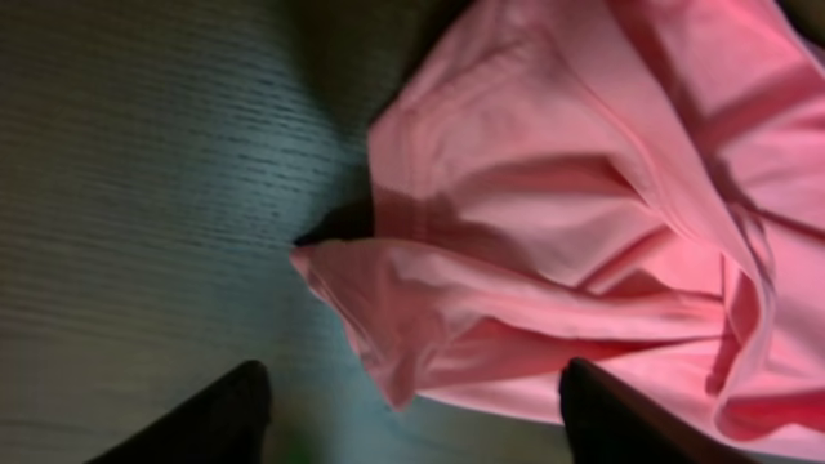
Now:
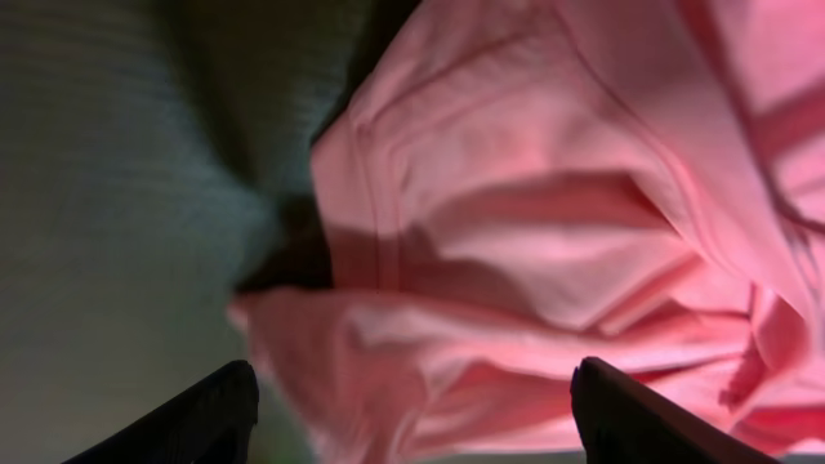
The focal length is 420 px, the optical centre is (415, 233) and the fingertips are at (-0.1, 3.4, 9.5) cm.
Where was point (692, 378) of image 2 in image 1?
[675, 355]
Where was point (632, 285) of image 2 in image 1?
[613, 251]
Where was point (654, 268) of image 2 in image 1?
[631, 237]
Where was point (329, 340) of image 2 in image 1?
[375, 270]
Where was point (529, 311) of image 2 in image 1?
[529, 269]
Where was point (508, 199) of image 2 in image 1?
[512, 173]
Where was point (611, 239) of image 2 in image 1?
[595, 210]
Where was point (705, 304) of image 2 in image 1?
[681, 282]
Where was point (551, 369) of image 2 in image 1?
[548, 325]
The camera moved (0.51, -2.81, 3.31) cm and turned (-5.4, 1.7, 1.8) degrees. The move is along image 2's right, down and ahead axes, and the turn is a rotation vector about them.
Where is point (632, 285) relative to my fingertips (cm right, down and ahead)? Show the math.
Match in image 1: (613, 251)
Lens distortion: small
Without the rotation = (613, 251) rotated by (5.4, -1.7, -1.8) degrees = (598, 205)
Disparity in y = 205 − 285 = -80 px
Pixels from centre = 205 − 233 = -28 px
Depth = (focal length × move down − pixels from centre × move ahead) / disparity = (420 × (-2.81) − (-28) × 3.31) / (-80) = (-1180.2 − (-92.68)) / (-80) = -1087.52 / (-80) = 13.6 cm
Right of the camera = (x − centre x) × depth / focal length = (632 − 415) × 13.6 / 420 = 7.0 cm
Down from the camera = (y − centre y) × depth / focal length = (285 − 233) × 13.6 / 420 = 1.7 cm
Offset = (right, down, depth) − fingertips = (7.0, 1.7, 13.6) − (-0.1, 3.4, 9.5) = (7.1, -1.7, 4.1) cm
Between the fingers? no
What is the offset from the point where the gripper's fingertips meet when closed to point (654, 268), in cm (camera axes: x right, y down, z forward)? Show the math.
Match in image 1: (631, 237)
Lens distortion: small
Without the rotation = (631, 237) rotated by (5.4, -1.7, -1.8) degrees = (616, 191)
Disparity in y = 191 − 268 = -77 px
Pixels from centre = 191 − 233 = -42 px
Depth = (focal length × move down − pixels from centre × move ahead) / disparity = (420 × (-2.81) − (-42) × 3.31) / (-77) = (-1180.2 − (-139.02)) / (-77) = -1041.18 / (-77) = 13.5 cm
Right of the camera = (x − centre x) × depth / focal length = (654 − 415) × 13.5 / 420 = 7.7 cm
Down from the camera = (y − centre y) × depth / focal length = (268 − 233) × 13.5 / 420 = 1.1 cm
Offset = (right, down, depth) − fingertips = (7.7, 1.1, 13.5) − (-0.1, 3.4, 9.5) = (7.8, -2.3, 4.0) cm
Between the fingers? no
